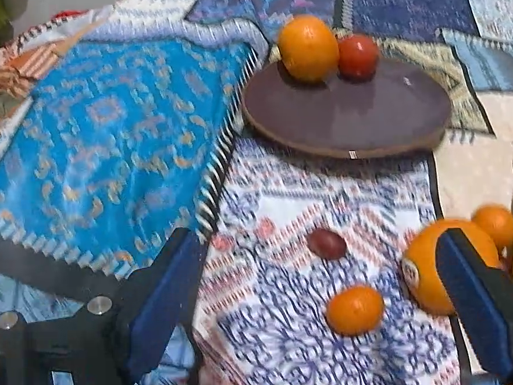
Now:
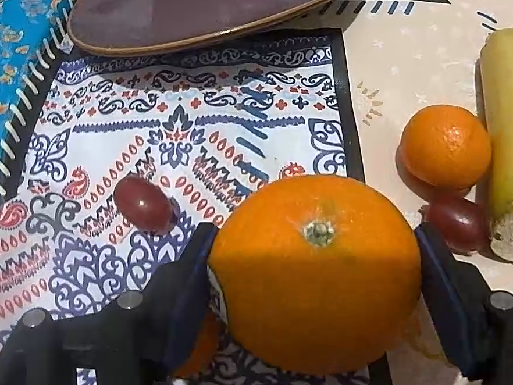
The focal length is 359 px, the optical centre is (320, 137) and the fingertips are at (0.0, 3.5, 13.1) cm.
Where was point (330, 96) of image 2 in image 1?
[427, 193]
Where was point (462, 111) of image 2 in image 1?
[502, 208]
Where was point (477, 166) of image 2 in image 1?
[509, 238]
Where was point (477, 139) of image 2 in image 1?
[510, 224]
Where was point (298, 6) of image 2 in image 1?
[416, 141]
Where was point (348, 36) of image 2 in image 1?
[437, 156]
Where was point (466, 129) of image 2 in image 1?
[504, 218]
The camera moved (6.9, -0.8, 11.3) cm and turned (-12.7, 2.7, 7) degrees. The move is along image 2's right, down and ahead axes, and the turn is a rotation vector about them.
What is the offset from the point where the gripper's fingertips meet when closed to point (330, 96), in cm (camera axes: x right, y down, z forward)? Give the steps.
Match in image 1: (427, 193)
Lens distortion: too large to triangulate
Depth ≈ 16.7 cm
Right of the camera = (x − centre x) × depth ÷ focal length = (330 − 320) × 16.7 ÷ 359 = 0.5 cm
Down from the camera = (y − centre y) × depth ÷ focal length = (96 − 137) × 16.7 ÷ 359 = -1.9 cm
Offset = (right, down, depth) − fingertips = (0.5, -1.9, 16.7) − (0.0, 3.5, 13.1) = (0.5, -5.4, 3.6) cm
Would closing now pinch that exact spot? no
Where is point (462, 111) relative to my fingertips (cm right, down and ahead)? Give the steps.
Match in image 1: (502, 208)
Lens distortion: too large to triangulate
Depth ≈ 13.2 cm
Right of the camera ≈ 5.5 cm
Down from the camera ≈ -1.0 cm
Offset = (right, down, depth) − fingertips = (5.5, -1.0, 13.2) − (0.0, 3.5, 13.1) = (5.5, -4.5, 0.1) cm
Would closing now pinch that exact spot? no
